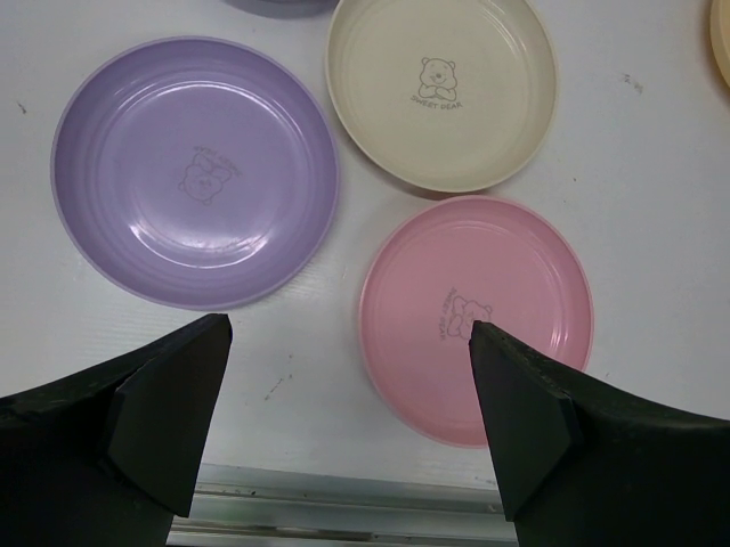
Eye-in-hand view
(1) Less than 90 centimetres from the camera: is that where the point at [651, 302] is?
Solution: Yes
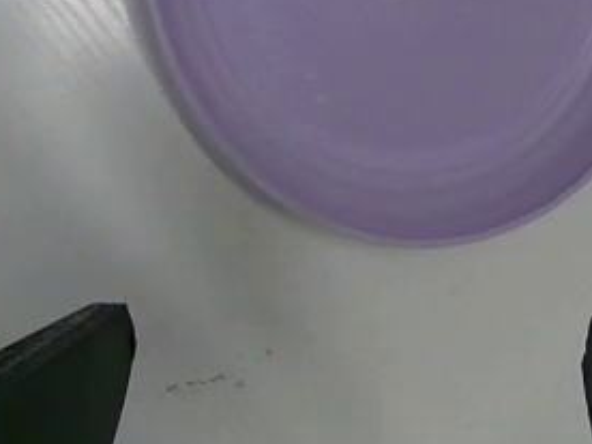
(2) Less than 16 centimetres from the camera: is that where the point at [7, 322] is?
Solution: No
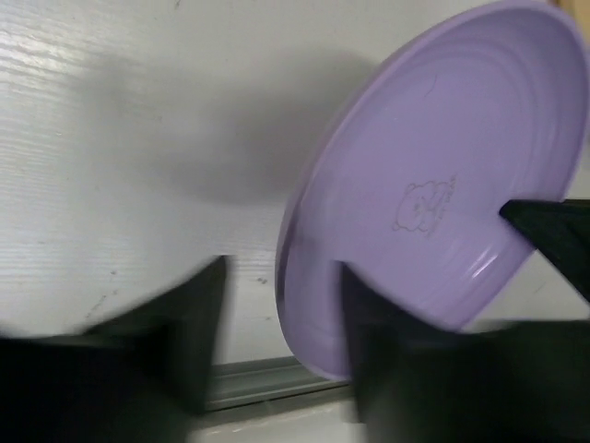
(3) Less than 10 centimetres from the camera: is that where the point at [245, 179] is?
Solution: No
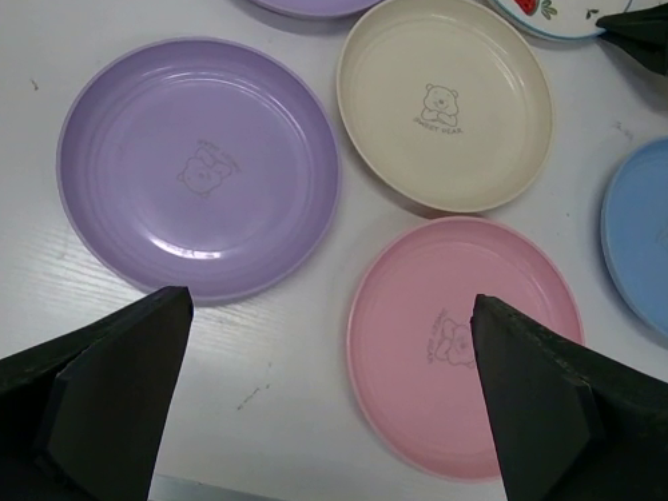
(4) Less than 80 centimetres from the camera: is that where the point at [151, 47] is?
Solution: Yes
